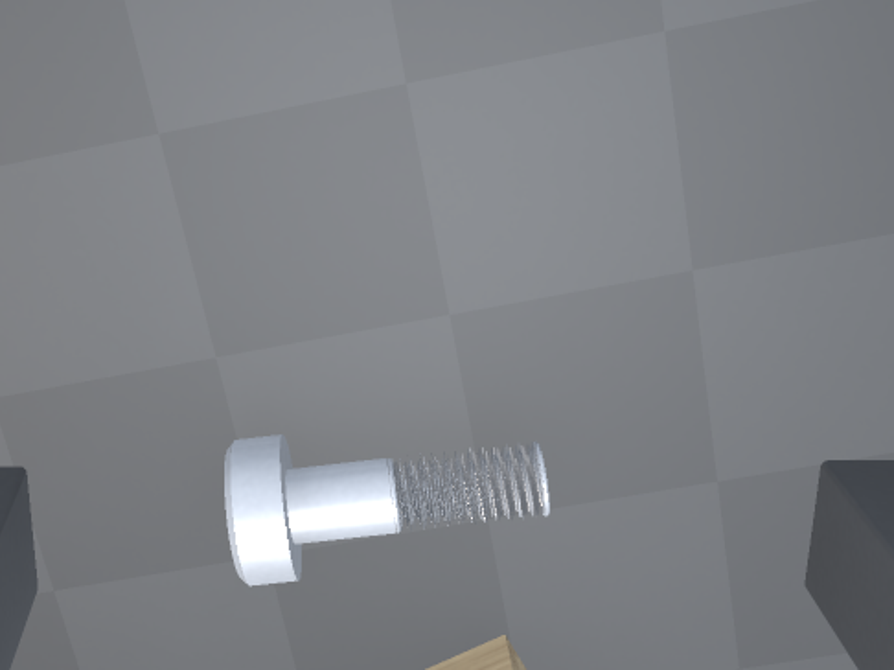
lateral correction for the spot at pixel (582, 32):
right
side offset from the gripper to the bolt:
0.2in to the left
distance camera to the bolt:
5.0in
